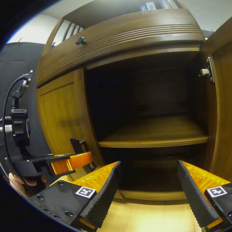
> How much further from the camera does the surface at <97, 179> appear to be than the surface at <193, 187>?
The surface at <97, 179> is 4.1 centimetres farther back.
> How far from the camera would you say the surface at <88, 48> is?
The surface at <88, 48> sits about 24.4 centimetres away.
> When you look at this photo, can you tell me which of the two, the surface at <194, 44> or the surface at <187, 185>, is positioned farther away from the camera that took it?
The surface at <194, 44>.
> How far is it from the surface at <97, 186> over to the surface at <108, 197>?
Roughly 1.7 centimetres.
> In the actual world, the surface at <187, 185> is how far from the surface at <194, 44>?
I get 28.8 centimetres.
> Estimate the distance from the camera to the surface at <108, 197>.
The surface at <108, 197> sits about 8.6 centimetres away.
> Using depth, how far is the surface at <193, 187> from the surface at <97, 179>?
Close to 9.6 centimetres.
